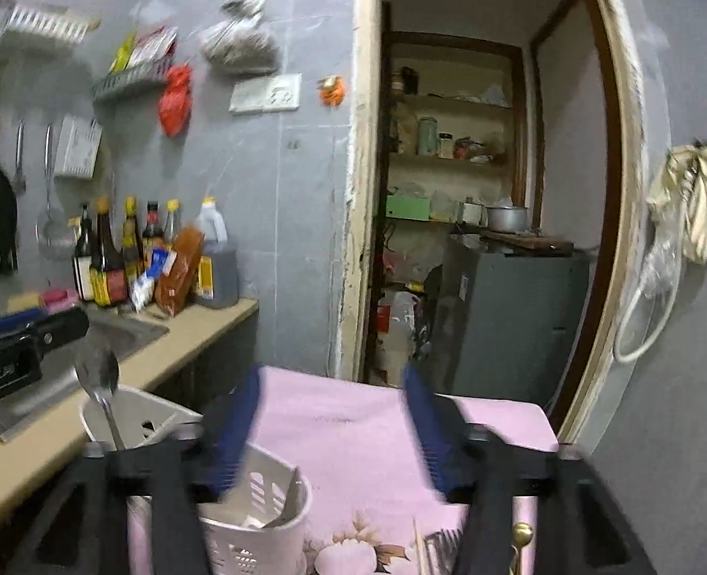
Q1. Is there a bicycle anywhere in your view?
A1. No, I don't see a bicycle.

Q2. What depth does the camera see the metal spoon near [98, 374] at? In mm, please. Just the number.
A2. 183

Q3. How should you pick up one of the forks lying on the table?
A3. Grip it gently by the handle rather than the tines, and lift it straight up so it doesn't drag the cloth or knock the other cutlery.

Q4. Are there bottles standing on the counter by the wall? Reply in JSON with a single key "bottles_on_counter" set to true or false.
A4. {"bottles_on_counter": true}

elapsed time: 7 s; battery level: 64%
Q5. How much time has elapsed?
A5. 7 seconds have elapsed.

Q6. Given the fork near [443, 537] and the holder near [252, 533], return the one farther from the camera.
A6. fork

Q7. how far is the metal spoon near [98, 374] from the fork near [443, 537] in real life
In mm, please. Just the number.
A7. 329

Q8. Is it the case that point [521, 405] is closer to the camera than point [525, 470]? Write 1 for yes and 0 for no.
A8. 0

